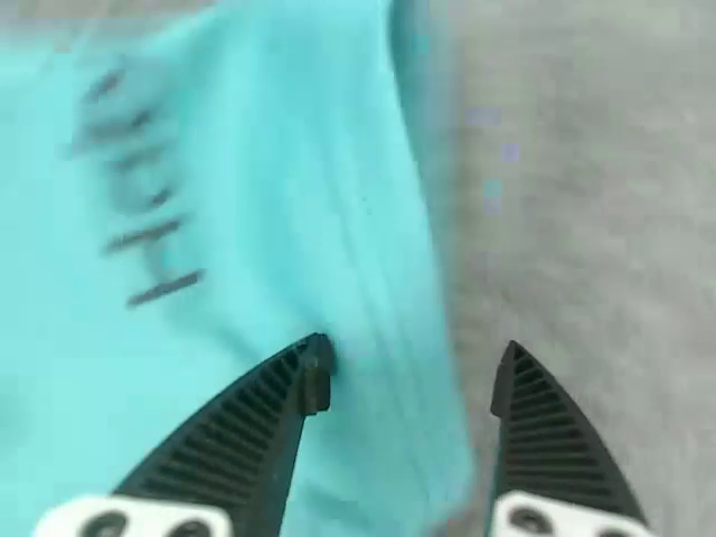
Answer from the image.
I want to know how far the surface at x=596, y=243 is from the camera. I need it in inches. Looks like 7 in.
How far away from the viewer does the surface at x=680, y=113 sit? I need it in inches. Approximately 7 in.
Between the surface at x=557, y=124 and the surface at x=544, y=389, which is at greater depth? The surface at x=557, y=124.
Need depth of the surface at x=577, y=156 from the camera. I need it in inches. It's 7 in away.
